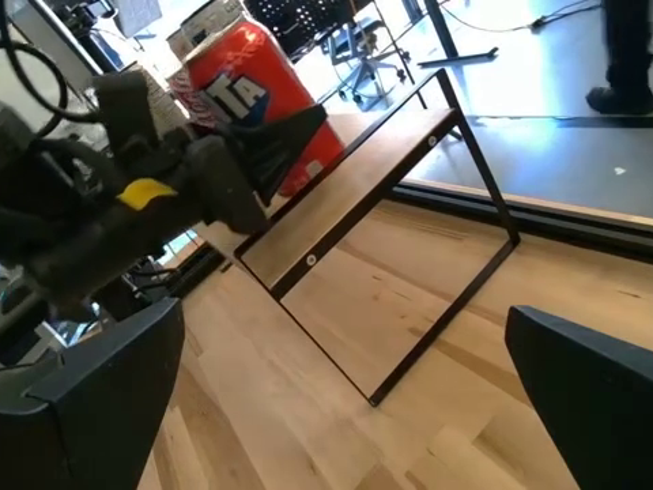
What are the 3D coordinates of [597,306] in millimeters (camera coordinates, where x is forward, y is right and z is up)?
(325, 197, -45)

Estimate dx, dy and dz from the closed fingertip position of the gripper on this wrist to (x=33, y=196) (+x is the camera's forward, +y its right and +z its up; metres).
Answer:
(0.126, -0.168, 0.045)

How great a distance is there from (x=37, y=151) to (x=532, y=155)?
2.140 metres

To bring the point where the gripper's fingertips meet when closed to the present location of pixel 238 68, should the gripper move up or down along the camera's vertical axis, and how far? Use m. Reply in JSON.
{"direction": "up", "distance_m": 0.129}

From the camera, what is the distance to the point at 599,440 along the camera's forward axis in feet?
0.264

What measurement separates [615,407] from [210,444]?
1.388 ft

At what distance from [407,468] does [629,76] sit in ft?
7.914

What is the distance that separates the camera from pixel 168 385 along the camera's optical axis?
94 mm

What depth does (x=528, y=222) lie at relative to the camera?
40.6 centimetres

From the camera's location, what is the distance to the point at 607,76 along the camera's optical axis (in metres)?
2.148

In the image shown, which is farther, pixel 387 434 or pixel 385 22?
pixel 385 22

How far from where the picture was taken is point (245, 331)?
54.1cm

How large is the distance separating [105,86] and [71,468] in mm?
258

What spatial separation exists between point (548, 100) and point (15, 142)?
253.6 cm

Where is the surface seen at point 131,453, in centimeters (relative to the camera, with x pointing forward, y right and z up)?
(7.9, -3.6, -3.8)

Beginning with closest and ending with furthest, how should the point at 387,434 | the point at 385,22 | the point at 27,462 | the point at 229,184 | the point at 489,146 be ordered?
the point at 27,462, the point at 229,184, the point at 387,434, the point at 489,146, the point at 385,22

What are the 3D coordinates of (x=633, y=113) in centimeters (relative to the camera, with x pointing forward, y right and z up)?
(187.4, 128.6, 55.1)

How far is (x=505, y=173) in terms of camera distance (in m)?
2.057

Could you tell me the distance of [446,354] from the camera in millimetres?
363

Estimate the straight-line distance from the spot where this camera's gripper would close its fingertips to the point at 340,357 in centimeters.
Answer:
32.8

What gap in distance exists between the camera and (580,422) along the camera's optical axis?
85 mm

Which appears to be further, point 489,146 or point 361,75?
point 361,75

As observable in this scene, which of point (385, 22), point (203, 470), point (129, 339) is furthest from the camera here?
point (385, 22)

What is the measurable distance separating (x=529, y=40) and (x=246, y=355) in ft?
10.405

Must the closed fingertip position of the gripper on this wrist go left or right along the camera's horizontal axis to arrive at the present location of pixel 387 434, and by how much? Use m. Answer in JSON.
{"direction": "right", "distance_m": 0.039}

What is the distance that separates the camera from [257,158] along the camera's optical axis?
10.99 inches
